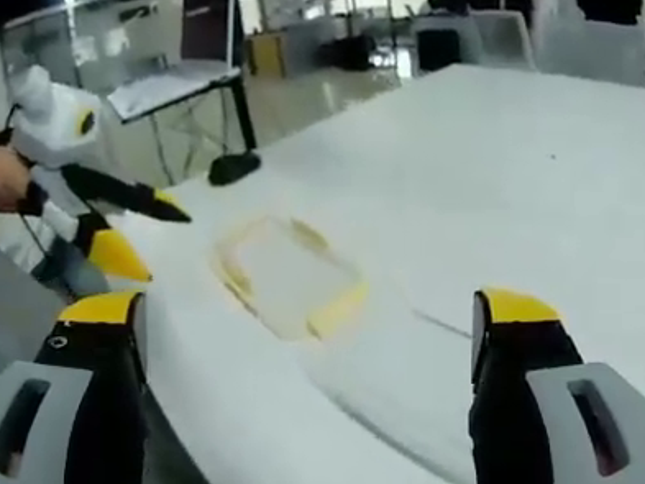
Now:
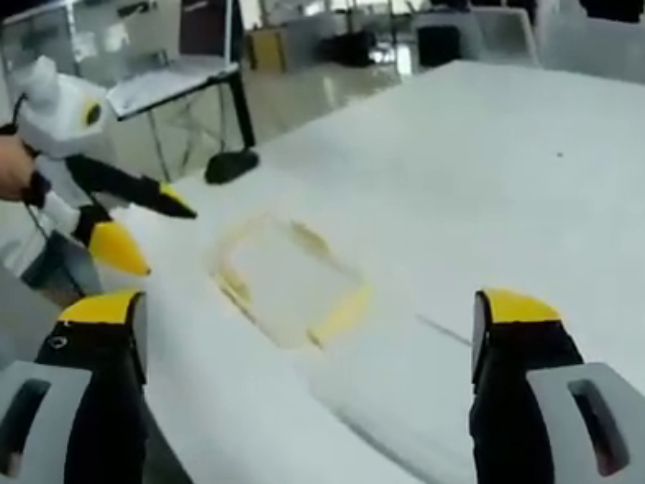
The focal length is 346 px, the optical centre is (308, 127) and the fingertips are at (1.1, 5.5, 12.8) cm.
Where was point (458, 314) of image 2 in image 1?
[456, 309]
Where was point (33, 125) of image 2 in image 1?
[28, 134]
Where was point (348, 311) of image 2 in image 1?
[346, 306]
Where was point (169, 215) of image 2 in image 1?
[165, 220]
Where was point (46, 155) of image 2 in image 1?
[42, 165]
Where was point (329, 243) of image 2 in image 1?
[327, 239]
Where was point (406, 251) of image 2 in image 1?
[403, 249]
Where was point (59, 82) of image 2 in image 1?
[53, 92]
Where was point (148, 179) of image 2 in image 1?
[143, 186]
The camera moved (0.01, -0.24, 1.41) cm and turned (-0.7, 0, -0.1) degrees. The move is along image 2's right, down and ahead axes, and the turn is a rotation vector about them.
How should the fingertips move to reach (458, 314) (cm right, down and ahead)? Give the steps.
Same point in image 1: (456, 309)
Lens distortion: too large to triangulate
Depth ≈ 24.2 cm
Right of the camera ≈ 12.7 cm
Down from the camera ≈ 15.8 cm
From the fingertips = (right, down, depth) - fingertips = (12.7, 15.8, 24.2) - (1.1, 5.5, 12.8) = (11.6, 10.3, 11.4) cm
Between the fingers? no
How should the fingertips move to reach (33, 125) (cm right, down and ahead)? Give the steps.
Same point in image 1: (28, 134)
Lens distortion: too large to triangulate
Depth ≈ 22.1 cm
Right of the camera ≈ -22.8 cm
Down from the camera ≈ -0.2 cm
From the fingertips = (right, down, depth) - fingertips = (-22.8, -0.2, 22.1) - (1.1, 5.5, 12.8) = (-23.9, -5.7, 9.3) cm
Between the fingers? no
